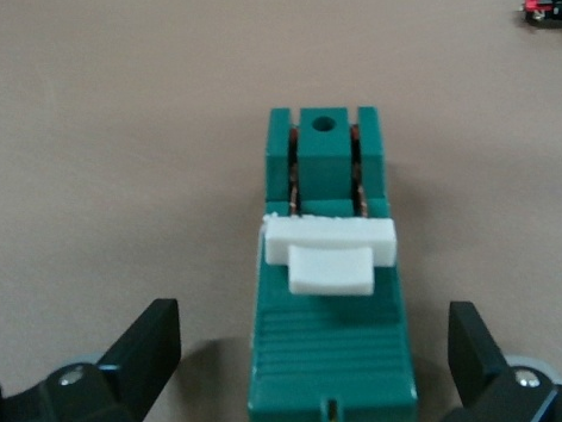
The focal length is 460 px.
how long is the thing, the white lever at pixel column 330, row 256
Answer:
38 millimeters.
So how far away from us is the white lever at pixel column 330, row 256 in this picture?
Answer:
129 millimeters.
